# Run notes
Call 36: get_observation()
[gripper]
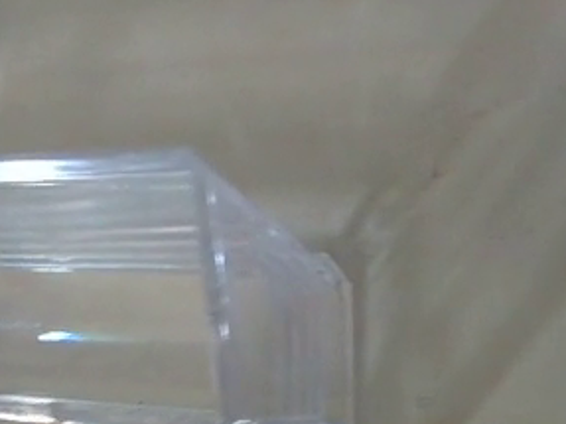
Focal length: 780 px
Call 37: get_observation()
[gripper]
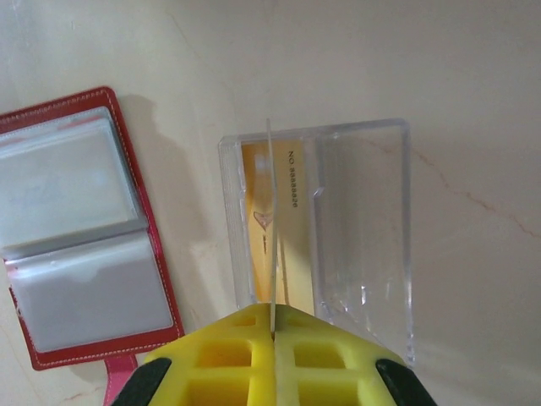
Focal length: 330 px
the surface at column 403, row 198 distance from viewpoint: 18.4 cm.
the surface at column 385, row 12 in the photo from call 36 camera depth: 13.9 cm.
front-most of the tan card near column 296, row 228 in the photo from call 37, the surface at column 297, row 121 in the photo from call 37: The tan card near column 296, row 228 in the photo from call 37.
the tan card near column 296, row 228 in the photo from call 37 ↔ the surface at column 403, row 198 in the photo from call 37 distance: 7.6 cm.
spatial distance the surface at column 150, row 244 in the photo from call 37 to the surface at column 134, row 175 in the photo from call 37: 4.1 cm.
